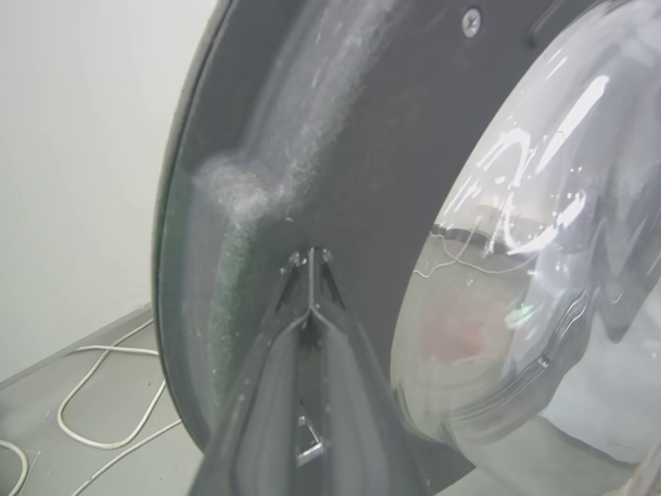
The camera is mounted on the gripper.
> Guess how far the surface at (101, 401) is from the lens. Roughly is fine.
Approx. 695 mm.
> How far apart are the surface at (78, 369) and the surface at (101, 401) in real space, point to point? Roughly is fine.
Approx. 128 mm.
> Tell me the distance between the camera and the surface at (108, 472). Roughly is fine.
Approx. 573 mm.
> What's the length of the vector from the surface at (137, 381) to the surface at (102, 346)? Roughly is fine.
Approx. 139 mm.
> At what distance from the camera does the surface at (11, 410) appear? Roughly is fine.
Approx. 666 mm.
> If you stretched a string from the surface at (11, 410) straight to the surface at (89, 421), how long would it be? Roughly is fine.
Approx. 188 mm.
